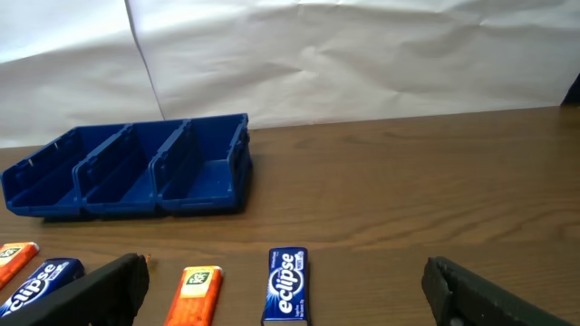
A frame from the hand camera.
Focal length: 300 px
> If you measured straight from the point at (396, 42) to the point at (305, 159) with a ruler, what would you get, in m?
Around 0.270 m, point to point.
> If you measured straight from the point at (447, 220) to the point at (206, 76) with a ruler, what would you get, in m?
Around 0.472 m, point to point.
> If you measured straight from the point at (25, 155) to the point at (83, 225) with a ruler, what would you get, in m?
Around 0.373 m, point to point.
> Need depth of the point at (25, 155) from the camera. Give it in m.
The depth is 0.625 m.
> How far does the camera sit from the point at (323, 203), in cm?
The camera is 39.7 cm from the point at (323, 203).
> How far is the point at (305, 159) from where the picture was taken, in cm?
About 50.0 cm from the camera.
